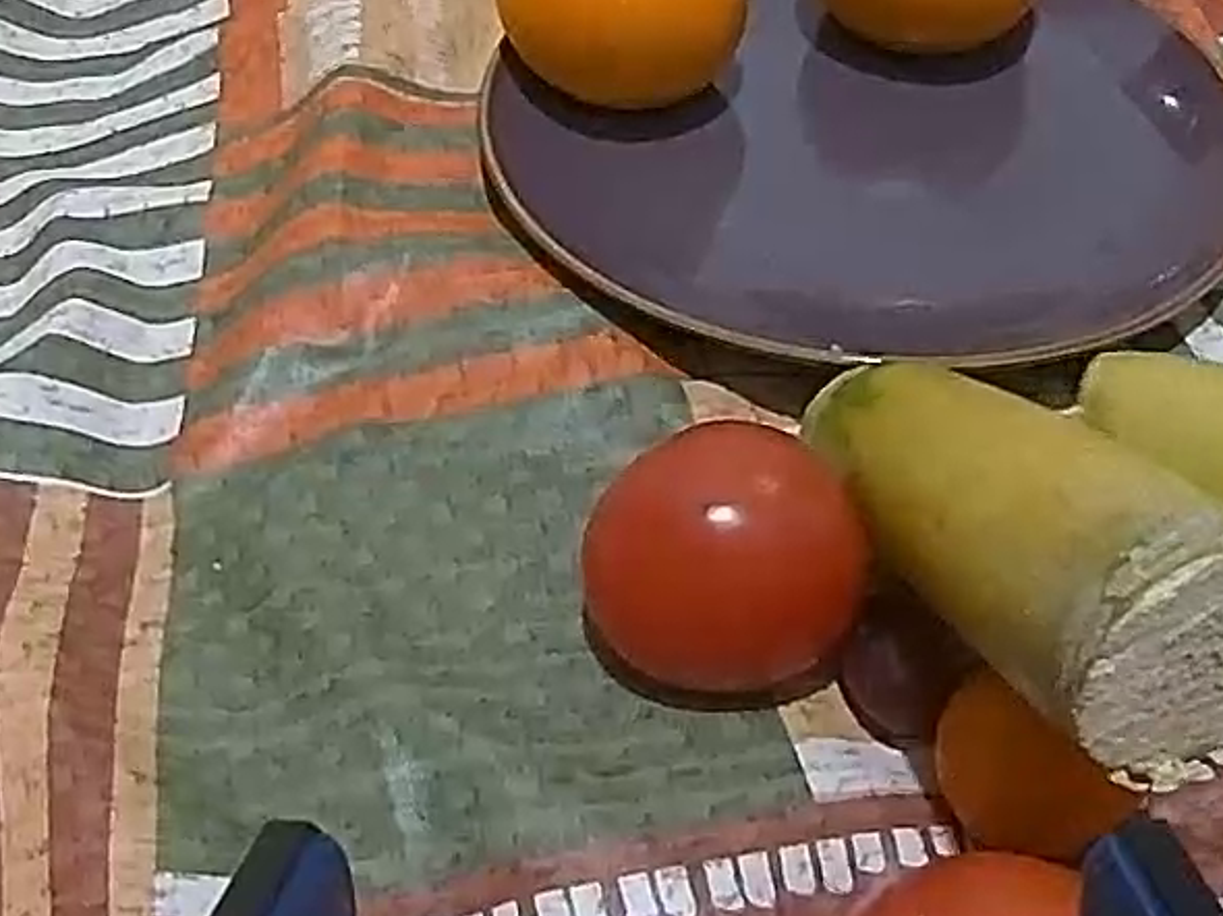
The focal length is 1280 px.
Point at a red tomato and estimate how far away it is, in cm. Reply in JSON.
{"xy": [724, 564], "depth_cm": 20.0}
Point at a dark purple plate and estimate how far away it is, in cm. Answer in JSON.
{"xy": [1035, 199], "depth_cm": 29.7}
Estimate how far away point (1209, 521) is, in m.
0.149
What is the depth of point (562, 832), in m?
0.198
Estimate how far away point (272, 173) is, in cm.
29.7
